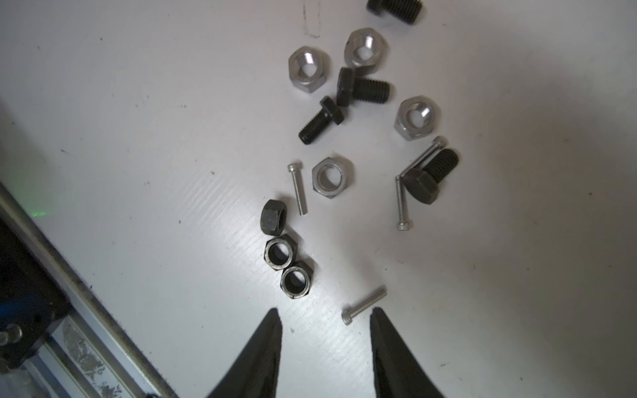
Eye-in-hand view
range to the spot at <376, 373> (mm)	86
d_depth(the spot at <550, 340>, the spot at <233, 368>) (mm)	84
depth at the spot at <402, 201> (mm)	151
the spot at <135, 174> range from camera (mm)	175
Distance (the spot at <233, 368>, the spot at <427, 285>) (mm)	132
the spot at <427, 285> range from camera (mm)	153
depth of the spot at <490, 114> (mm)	150
